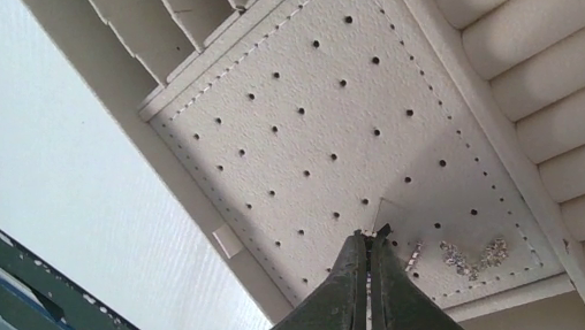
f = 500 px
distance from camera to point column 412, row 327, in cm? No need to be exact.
Approximately 8 cm
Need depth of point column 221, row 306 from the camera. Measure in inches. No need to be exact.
Approximately 13 in
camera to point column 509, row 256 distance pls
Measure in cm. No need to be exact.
Approximately 13 cm
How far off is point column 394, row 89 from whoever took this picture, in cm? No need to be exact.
Approximately 13 cm
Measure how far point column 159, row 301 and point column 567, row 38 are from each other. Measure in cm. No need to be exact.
Approximately 34 cm
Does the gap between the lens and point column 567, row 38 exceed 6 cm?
Yes
